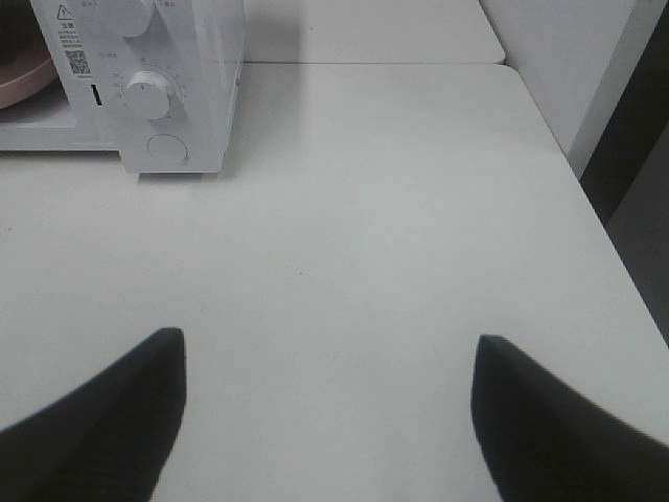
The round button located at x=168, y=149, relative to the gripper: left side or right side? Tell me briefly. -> The round button located at x=168, y=149? left.
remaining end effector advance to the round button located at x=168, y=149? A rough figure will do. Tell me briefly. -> About 0.38 metres along the axis.
